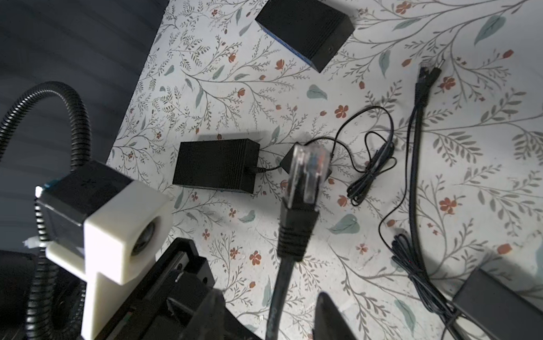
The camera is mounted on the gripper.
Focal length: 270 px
Is the gap between the camera and the surface at (439, 98) smaller than 11 cm? Format: JSON
Answer: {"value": false}
What's the difference between how far the surface at (461, 300) is and how far the surface at (15, 274) is from the camera? (in cm) A rough figure will do. Format: JSON
Answer: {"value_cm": 5}
Find the depth of the surface at (151, 46). (in cm) A rough figure will do. Format: JSON
Answer: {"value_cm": 67}
How far is it from the surface at (461, 300) over to the surface at (350, 287)? (in cm) A rough figure will do. Format: JSON
Answer: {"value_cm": 10}
